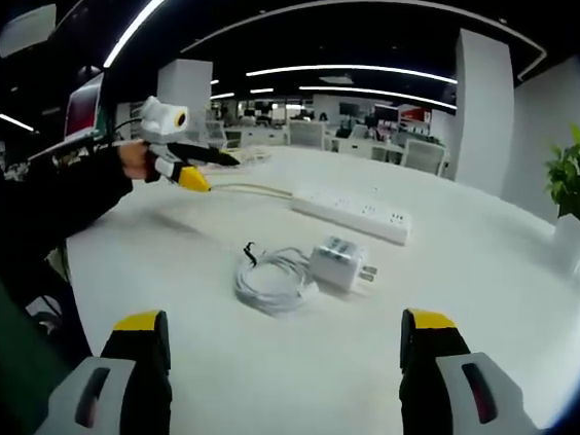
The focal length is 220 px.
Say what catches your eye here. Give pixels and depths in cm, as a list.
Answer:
- white cube charger (340, 264): 19.7 cm

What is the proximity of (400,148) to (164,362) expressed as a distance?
8.408ft

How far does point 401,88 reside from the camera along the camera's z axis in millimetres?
3926

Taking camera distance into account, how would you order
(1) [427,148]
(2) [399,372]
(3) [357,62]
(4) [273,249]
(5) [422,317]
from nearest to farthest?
(5) [422,317], (2) [399,372], (4) [273,249], (1) [427,148], (3) [357,62]

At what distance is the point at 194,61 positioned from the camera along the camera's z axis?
11.983 feet

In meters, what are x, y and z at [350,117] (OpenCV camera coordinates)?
(1.370, -2.262, 4.444)

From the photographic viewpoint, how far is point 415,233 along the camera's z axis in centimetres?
34.2

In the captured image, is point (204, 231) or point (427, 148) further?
point (427, 148)

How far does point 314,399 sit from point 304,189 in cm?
33.1

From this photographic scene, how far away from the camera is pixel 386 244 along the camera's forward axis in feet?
1.00

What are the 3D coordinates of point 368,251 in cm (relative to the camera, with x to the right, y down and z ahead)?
(10.8, 4.6, 28.2)

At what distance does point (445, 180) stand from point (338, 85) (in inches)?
188.47

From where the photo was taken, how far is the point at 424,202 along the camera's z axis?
0.50 metres

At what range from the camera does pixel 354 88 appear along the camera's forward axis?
440.1 cm

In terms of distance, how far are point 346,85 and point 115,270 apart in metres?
5.55

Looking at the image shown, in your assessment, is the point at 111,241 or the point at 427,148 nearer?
the point at 111,241

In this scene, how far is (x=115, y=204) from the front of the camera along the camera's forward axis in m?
0.30

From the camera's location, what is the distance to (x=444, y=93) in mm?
3449
